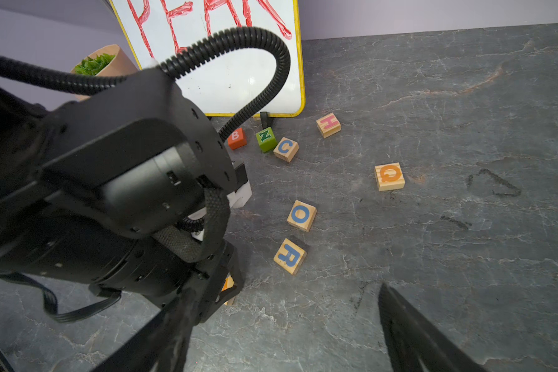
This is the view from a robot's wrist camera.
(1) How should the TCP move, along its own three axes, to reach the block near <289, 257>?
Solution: right 0.3cm, down 10.1cm, forward 12.7cm
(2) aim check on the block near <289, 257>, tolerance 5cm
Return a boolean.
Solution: false
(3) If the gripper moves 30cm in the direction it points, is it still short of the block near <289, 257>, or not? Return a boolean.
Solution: false
